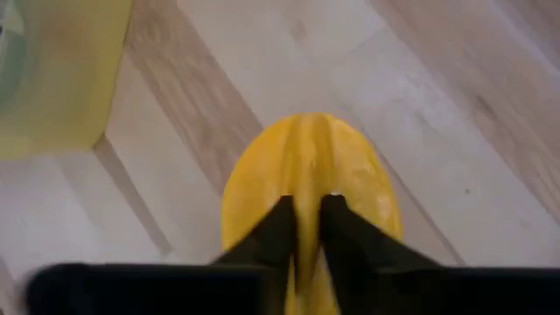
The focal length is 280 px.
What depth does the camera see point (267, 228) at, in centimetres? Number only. 7.5
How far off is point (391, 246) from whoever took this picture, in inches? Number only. 2.6
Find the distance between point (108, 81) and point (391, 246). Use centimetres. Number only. 19.3
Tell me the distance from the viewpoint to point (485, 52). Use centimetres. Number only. 13.9
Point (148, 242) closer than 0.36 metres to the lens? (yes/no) Yes
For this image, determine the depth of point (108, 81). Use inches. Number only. 7.2
